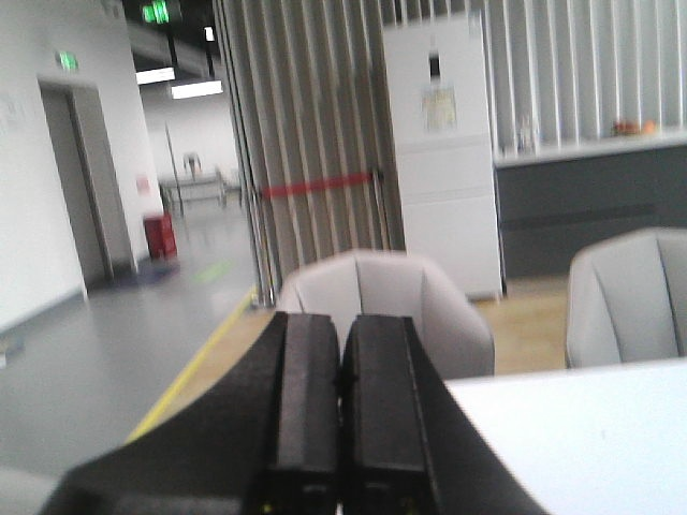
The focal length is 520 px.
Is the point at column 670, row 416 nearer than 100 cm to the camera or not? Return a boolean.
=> true
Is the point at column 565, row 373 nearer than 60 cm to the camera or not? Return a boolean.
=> false
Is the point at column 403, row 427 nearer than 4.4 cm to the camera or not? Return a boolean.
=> false
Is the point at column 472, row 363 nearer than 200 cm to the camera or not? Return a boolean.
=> true
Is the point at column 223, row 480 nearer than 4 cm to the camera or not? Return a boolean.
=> false
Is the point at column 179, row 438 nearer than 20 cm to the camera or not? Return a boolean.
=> true
